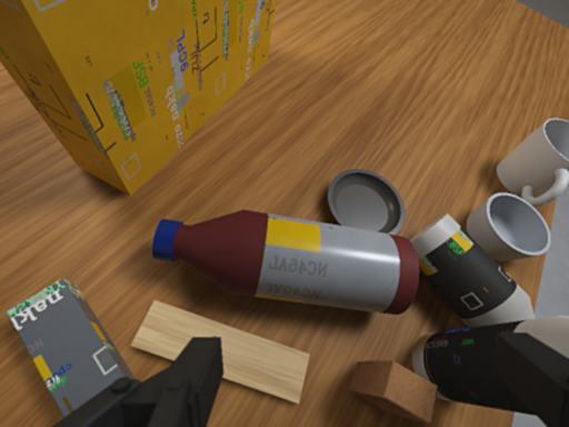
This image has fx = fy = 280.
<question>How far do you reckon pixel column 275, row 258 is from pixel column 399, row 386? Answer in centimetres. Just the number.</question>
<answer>10.7</answer>
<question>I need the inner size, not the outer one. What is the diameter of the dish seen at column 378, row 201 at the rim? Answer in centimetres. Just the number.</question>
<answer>7.2</answer>
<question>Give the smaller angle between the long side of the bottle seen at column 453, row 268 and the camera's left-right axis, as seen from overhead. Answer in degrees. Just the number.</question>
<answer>53</answer>
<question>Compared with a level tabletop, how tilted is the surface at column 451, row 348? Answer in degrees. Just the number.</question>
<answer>90</answer>
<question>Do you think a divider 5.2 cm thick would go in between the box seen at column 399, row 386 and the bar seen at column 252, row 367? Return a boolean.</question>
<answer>False</answer>
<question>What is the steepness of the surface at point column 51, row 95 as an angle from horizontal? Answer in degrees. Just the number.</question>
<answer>90</answer>
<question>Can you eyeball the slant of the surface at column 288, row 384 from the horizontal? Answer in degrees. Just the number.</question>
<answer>0</answer>
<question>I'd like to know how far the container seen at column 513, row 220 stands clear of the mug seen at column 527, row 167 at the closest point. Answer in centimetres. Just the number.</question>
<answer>0.7</answer>
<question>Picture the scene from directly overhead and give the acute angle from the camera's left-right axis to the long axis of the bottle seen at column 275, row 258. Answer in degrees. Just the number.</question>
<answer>5</answer>
